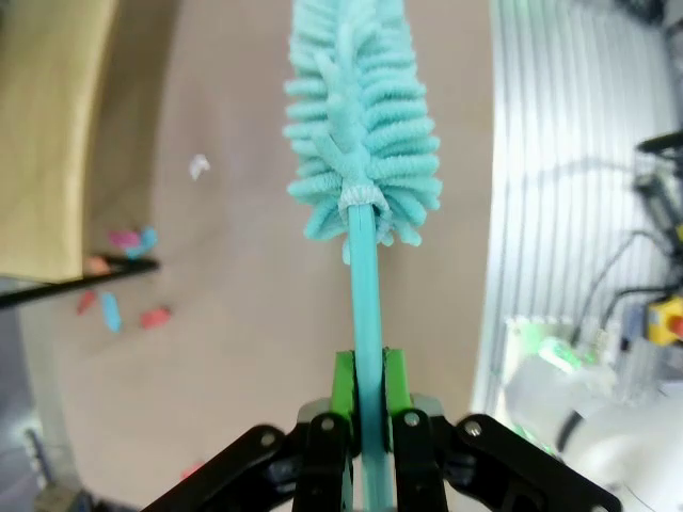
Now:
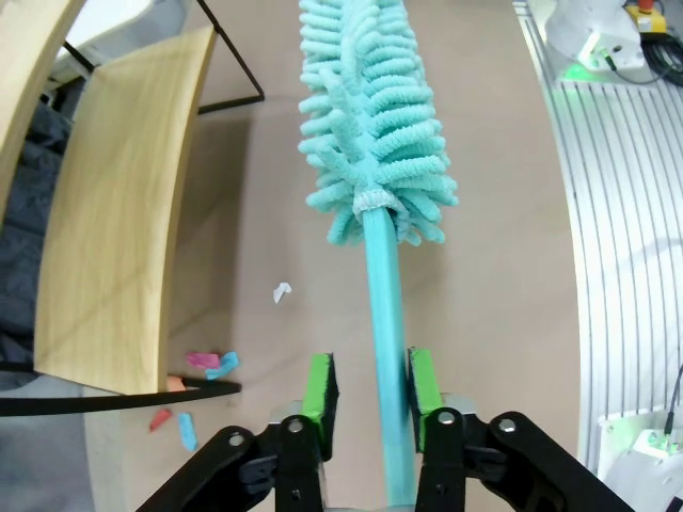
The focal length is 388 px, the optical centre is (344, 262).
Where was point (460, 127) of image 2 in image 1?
hidden
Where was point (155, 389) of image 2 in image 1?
[79, 272]
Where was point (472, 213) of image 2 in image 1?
hidden
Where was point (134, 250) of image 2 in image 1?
[57, 135]
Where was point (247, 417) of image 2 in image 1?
[166, 294]
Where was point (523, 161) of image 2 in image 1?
[455, 60]
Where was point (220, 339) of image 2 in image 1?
[139, 215]
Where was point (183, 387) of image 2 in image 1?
[107, 269]
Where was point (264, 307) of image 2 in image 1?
[182, 181]
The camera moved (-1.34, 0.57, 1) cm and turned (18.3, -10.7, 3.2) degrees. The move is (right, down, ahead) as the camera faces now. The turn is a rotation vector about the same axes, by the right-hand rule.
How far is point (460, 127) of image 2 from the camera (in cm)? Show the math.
In image 1: hidden, so can't triangulate
Depth by eye ≈ 45.5 cm
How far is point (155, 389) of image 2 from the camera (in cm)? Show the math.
In image 1: (79, 272)
Lens distortion: too large to triangulate
Depth by eye ≈ 28.7 cm
